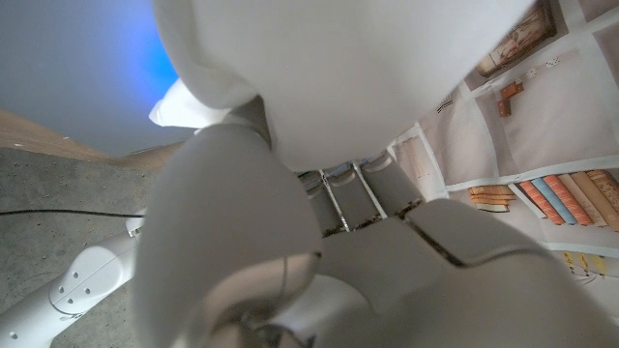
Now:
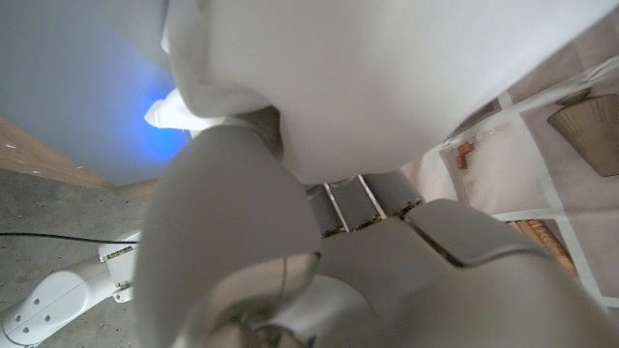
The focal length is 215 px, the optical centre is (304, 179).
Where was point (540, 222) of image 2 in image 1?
[603, 173]
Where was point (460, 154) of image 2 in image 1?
[503, 98]
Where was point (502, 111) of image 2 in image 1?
[568, 34]
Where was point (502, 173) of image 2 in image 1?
[558, 116]
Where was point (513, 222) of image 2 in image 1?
[566, 175]
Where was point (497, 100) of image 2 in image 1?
[562, 19]
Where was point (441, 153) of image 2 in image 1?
[478, 99]
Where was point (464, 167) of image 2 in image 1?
[507, 114]
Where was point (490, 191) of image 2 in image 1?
[540, 140]
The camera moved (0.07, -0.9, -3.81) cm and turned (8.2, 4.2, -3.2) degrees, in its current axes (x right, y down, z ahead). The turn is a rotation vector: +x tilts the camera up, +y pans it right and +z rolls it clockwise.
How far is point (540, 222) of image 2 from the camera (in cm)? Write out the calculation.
Same point in image 1: (603, 173)
Lens distortion: small
Corrected for the turn = (603, 173) rotated by (-8.2, -4.2, 3.2) degrees = (563, 218)
Parallax in x = 563 - 540 = 23 px
Pixels from centre = 563 - 304 = 259 px
Depth = (focal length · move right - pixels from centre · move ahead) / parallax = (215 · 0.07 - 259 · (-3.81)) / 23 = (15.05 - (-986.79)) / 23 = 1001.84 / 23 = 43.6 cm
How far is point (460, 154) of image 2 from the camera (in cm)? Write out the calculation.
Same point in image 1: (503, 98)
Lens distortion: small, but non-square pixels can throw off triangulation
Depth by eye ≈ 53.0 cm
